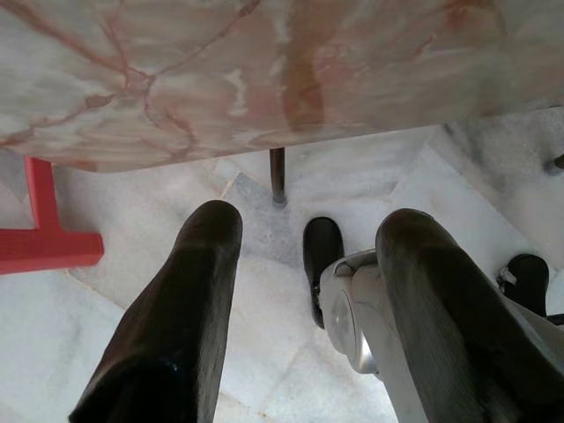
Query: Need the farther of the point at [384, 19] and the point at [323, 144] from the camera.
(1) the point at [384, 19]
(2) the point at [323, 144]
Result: (2) the point at [323, 144]
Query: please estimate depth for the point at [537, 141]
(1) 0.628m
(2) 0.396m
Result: (1) 0.628m
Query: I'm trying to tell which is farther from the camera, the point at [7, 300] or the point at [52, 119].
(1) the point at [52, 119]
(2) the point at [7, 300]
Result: (2) the point at [7, 300]
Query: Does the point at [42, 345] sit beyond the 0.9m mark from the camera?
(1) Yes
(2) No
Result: (2) No
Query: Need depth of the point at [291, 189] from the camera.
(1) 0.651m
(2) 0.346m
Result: (1) 0.651m
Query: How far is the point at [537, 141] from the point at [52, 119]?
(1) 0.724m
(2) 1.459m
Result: (1) 0.724m
